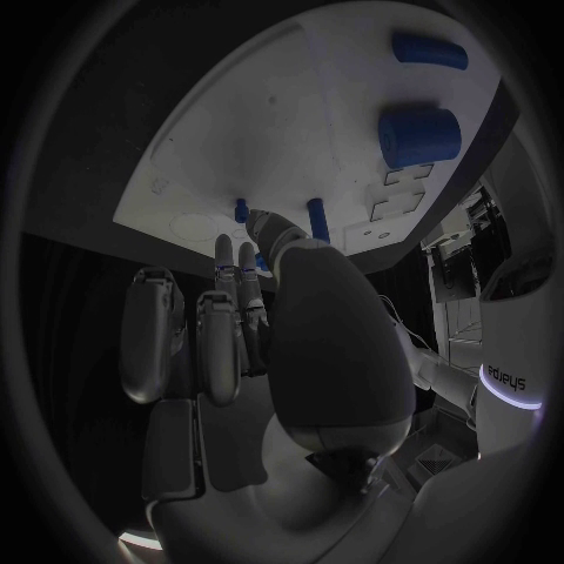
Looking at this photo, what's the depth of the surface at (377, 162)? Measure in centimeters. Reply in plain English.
Measured from the camera, the surface at (377, 162) is 11.7 cm away.
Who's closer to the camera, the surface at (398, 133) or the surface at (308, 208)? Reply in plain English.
Between the surface at (398, 133) and the surface at (308, 208), the lens is nearest to the surface at (398, 133).
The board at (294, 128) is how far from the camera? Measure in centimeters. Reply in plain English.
The board at (294, 128) lies at roughly 7.8 cm from the camera.
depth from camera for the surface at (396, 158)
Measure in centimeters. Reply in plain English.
From the lens, the surface at (396, 158) is about 7.5 cm away.
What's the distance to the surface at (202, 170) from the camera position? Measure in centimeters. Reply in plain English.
The surface at (202, 170) has a depth from the camera of 9.3 cm.
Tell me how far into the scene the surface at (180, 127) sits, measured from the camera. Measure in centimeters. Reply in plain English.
The surface at (180, 127) is at a depth of 6.1 cm.
